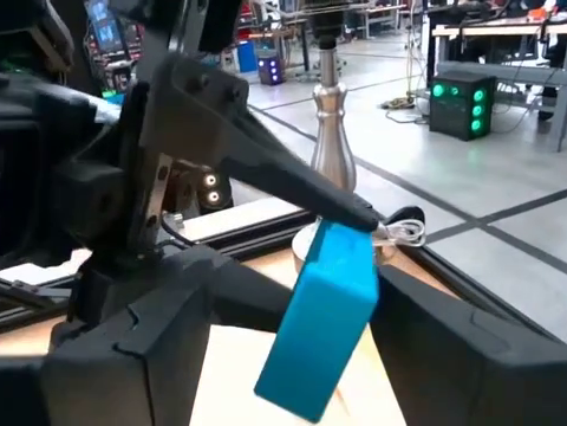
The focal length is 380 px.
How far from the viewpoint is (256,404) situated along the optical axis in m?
0.371

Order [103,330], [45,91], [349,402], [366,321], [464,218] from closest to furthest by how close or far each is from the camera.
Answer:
[103,330] < [366,321] < [45,91] < [349,402] < [464,218]

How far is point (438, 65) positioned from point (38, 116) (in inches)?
155.57

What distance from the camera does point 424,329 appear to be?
77 mm

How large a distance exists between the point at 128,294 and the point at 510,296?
1847 mm

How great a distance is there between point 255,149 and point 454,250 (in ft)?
6.777

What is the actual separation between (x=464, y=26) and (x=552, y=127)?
106.9 cm

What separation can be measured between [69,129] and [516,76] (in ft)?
11.831

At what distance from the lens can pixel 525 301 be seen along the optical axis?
1.626m

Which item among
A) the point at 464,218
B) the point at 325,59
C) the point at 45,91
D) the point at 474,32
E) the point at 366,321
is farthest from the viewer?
the point at 474,32

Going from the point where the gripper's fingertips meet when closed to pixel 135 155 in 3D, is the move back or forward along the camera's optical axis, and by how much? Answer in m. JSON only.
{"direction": "forward", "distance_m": 0.028}

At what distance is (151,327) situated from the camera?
65mm

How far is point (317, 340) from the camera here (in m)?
0.094

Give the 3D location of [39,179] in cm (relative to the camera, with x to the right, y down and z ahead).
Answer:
(-7.8, -1.1, 11.7)

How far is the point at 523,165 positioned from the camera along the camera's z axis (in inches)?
109.04

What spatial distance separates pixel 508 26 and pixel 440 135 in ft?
3.100

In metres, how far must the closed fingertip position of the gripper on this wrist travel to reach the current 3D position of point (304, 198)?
0.028

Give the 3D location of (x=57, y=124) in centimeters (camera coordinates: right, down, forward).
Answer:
(-7.3, -2.8, 11.8)

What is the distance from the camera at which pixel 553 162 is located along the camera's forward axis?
2729 millimetres

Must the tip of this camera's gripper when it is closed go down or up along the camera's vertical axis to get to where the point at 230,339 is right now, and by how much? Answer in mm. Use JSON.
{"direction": "down", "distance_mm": 130}

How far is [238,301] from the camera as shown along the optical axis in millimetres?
141

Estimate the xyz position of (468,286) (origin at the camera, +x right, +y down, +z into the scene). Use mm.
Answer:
(217, 87, 468)

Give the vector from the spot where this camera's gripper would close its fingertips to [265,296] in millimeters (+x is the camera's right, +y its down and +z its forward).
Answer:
(-10, 14, 35)

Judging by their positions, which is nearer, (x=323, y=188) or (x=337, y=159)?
(x=323, y=188)

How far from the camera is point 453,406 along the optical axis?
70 mm

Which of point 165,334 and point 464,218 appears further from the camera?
point 464,218
